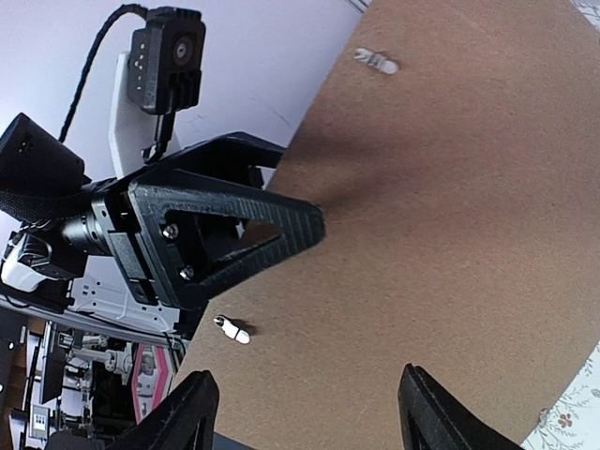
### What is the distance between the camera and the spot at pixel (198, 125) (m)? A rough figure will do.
The distance from the camera to the spot at pixel (198, 125) is 0.64 m.

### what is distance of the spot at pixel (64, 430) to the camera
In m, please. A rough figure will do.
From the viewpoint of this photo, the spot at pixel (64, 430) is 2.16 m away.

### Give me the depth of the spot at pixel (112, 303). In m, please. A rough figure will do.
From the lens, the spot at pixel (112, 303) is about 0.44 m away.

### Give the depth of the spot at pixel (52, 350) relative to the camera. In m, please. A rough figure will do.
The spot at pixel (52, 350) appears at a camera distance of 0.74 m.

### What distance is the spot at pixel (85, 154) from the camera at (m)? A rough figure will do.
Judging by eye, the spot at pixel (85, 154) is 0.55 m from the camera.

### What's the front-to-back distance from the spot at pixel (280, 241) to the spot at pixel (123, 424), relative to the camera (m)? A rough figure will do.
The depth of the spot at pixel (123, 424) exceeds that of the spot at pixel (280, 241) by 2.43 m.

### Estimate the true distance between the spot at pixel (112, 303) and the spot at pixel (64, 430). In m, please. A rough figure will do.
The spot at pixel (112, 303) and the spot at pixel (64, 430) are 3.41 m apart.

